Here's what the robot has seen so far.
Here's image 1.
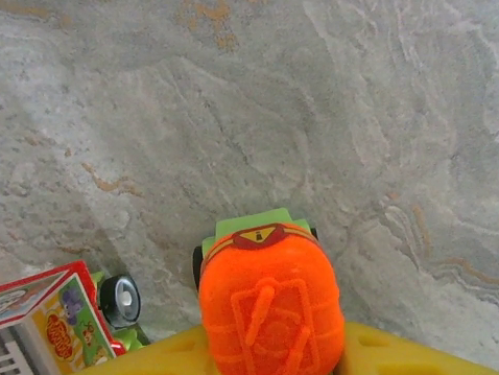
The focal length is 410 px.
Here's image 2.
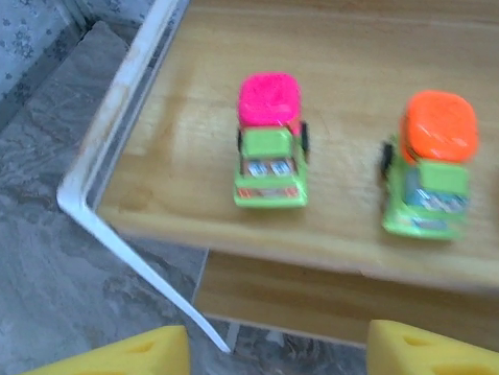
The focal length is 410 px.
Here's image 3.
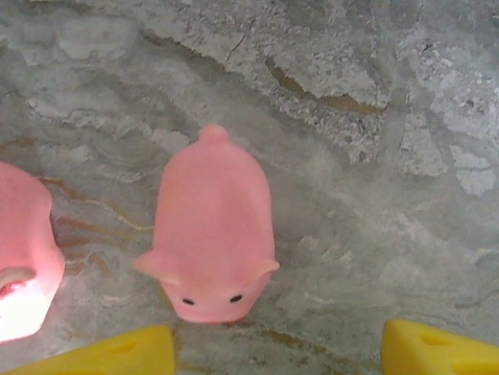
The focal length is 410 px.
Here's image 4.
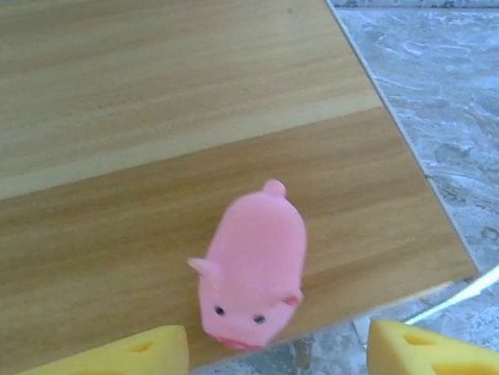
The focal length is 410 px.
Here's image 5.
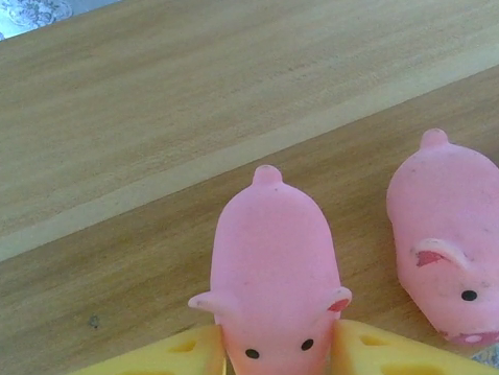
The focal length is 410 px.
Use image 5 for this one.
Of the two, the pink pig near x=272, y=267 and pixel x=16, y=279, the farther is pixel x=16, y=279.
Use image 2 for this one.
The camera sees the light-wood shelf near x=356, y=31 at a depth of 22.0 cm.
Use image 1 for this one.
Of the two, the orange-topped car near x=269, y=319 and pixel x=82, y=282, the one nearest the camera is the orange-topped car near x=269, y=319.
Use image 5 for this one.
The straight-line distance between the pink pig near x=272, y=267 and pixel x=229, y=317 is 1.4 cm.
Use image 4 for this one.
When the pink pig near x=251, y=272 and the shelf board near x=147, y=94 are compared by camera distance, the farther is the shelf board.
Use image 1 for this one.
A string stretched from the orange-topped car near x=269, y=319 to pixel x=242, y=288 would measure 0.7 cm.
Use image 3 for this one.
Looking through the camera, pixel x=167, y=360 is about 9.1 cm away.
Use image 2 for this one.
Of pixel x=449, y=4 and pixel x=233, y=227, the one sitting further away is pixel x=449, y=4.
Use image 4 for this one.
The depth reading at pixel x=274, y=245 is 11.8 cm.
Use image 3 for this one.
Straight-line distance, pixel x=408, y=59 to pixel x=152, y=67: 8.1 cm.
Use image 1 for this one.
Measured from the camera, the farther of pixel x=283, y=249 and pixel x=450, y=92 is pixel x=450, y=92.
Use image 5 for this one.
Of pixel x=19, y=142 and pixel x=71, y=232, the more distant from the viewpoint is pixel x=19, y=142.
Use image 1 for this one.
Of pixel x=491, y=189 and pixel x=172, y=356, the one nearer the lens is pixel x=172, y=356.
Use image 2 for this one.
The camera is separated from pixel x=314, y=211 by 17.0 cm.
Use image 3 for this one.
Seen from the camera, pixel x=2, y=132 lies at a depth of 12.8 cm.
